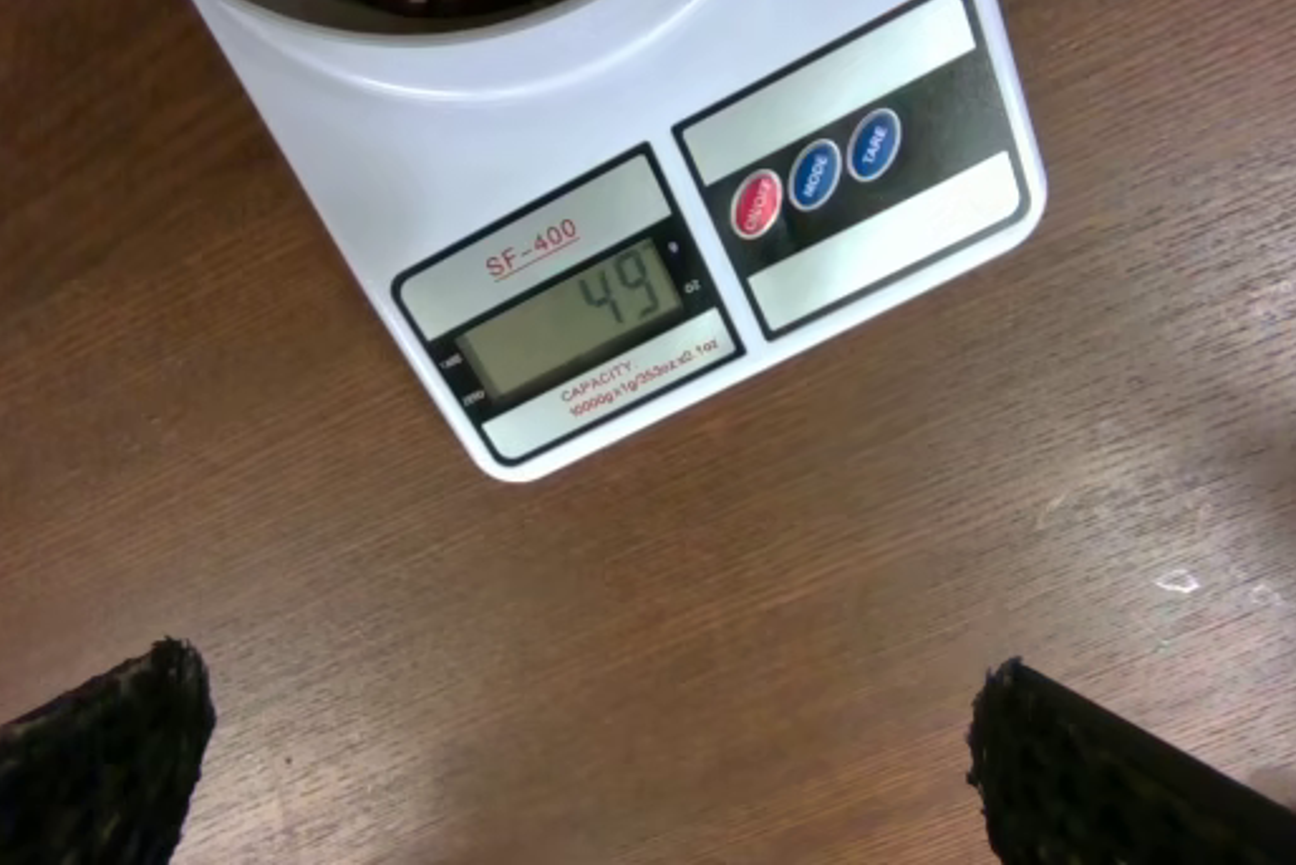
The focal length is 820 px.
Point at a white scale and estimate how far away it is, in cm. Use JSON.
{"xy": [646, 180], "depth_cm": 18.5}
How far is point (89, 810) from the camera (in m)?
0.079
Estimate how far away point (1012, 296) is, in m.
0.211
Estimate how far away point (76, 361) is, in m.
0.220
